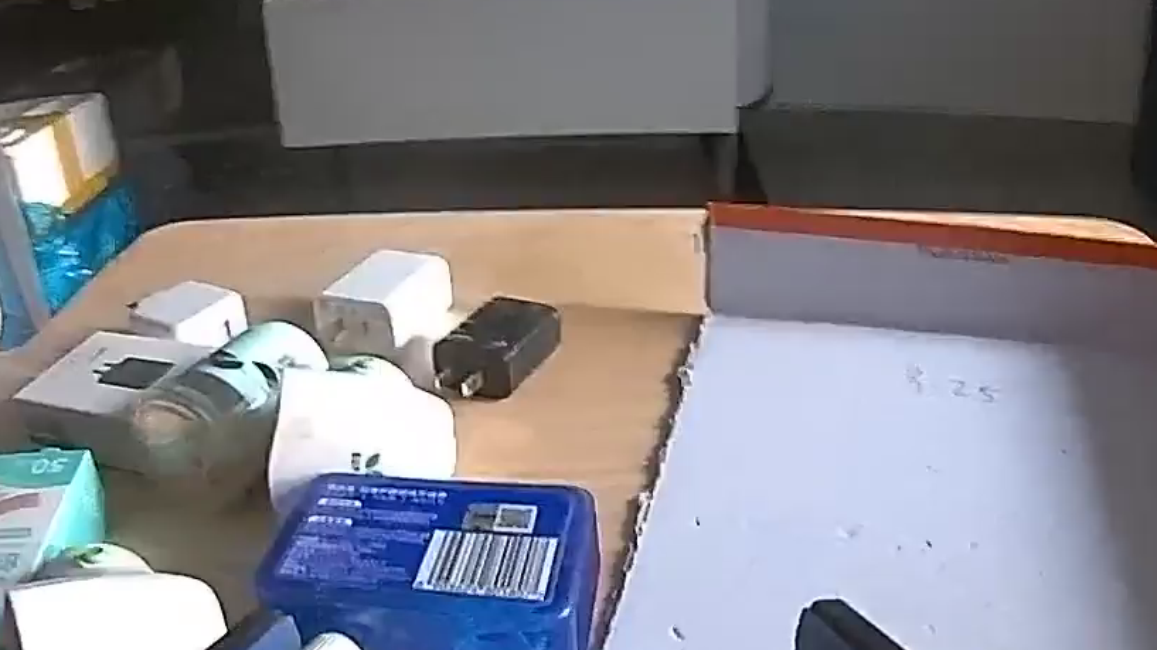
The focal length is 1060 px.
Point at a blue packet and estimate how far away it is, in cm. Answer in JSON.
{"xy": [466, 582], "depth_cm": 25.5}
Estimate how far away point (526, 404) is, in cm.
37.6
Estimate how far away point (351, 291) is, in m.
0.41
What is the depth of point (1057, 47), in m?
1.54
